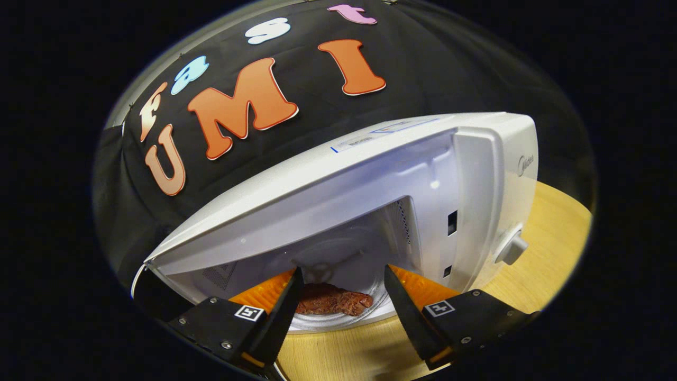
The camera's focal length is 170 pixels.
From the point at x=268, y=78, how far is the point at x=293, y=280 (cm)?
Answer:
64.3 cm
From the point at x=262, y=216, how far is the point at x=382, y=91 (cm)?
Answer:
61.8 cm
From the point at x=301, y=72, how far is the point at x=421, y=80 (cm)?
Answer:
46.8 cm
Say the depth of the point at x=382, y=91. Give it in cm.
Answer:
48.1 cm
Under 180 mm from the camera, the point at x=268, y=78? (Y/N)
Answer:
N
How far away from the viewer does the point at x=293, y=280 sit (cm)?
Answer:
12.4 cm
